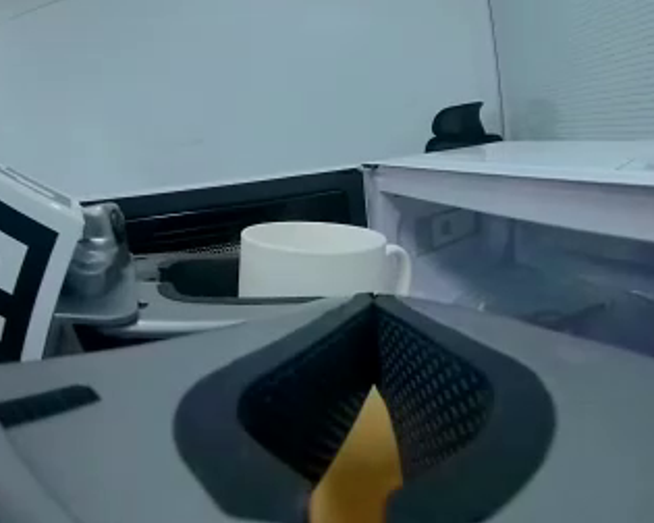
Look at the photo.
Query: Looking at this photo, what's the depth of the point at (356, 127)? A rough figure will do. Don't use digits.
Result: One hundred sixty-nine centimetres
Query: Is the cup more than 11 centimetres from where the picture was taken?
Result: Yes
